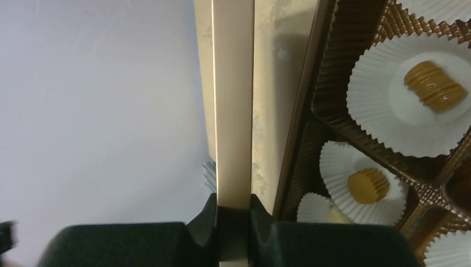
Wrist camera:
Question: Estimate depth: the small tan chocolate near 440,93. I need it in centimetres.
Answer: 14.0

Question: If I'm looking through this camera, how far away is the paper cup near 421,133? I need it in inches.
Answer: 6.0

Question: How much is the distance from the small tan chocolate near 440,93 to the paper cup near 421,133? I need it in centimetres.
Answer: 2.6

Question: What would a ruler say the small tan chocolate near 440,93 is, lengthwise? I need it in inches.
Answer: 1.2

